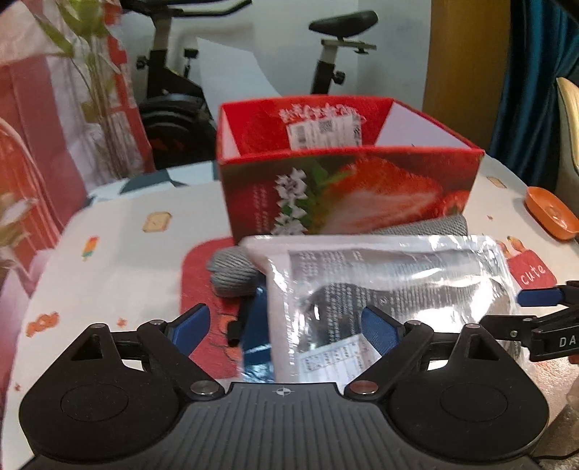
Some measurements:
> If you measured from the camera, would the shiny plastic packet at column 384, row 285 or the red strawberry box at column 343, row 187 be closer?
shiny plastic packet
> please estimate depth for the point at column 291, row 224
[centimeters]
26.9
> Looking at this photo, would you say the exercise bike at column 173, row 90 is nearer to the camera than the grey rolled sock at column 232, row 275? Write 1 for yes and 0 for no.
0
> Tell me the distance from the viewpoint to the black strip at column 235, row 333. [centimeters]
23.0
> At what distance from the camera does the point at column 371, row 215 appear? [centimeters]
28.1
